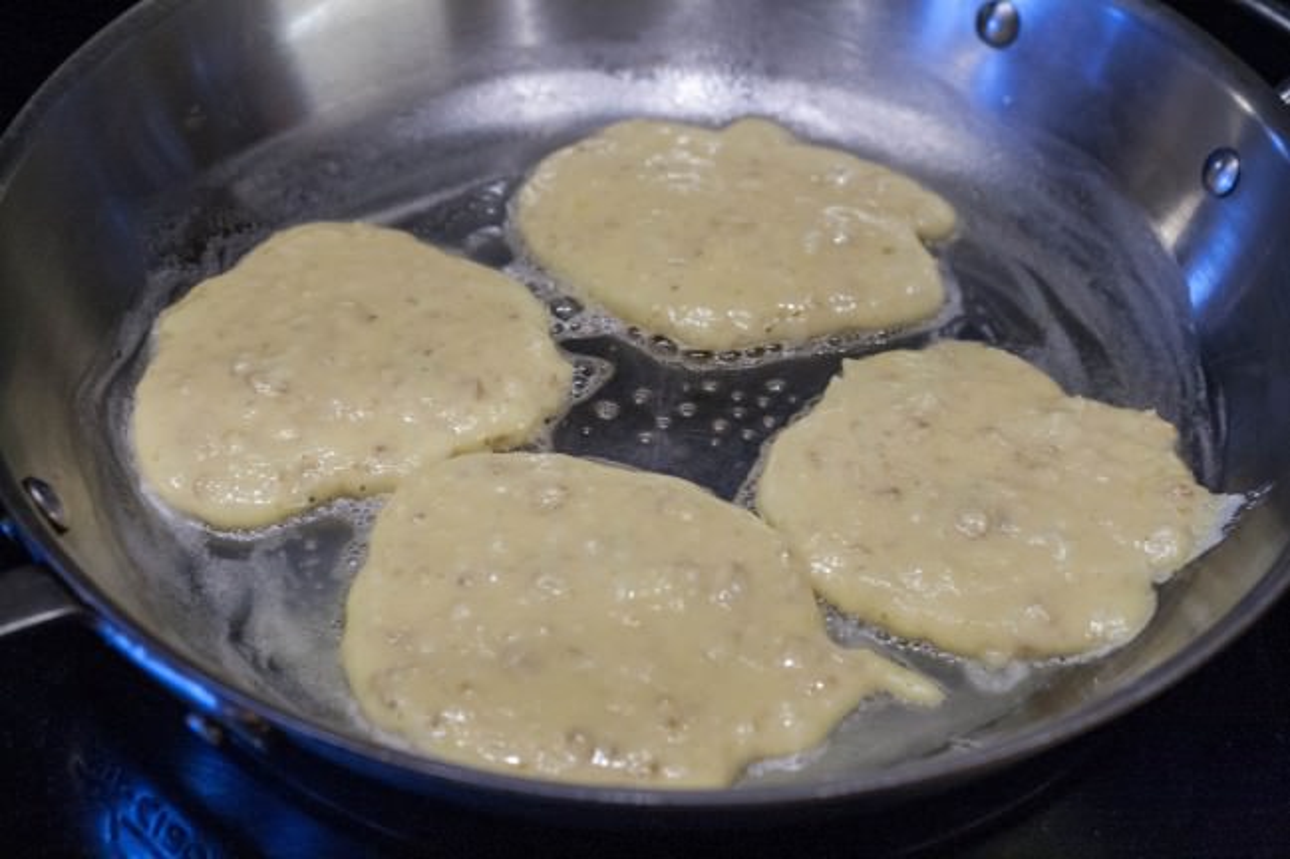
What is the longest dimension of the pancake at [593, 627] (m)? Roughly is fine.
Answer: 0.13 meters
